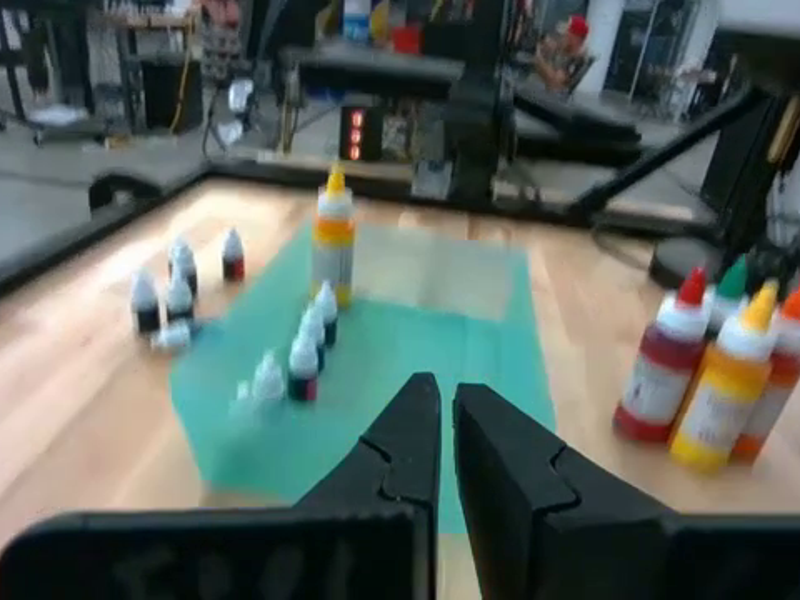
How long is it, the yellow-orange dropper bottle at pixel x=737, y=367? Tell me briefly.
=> Roughly 13.3 centimetres.
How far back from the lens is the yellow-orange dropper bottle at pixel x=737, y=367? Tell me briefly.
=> About 33.8 centimetres.
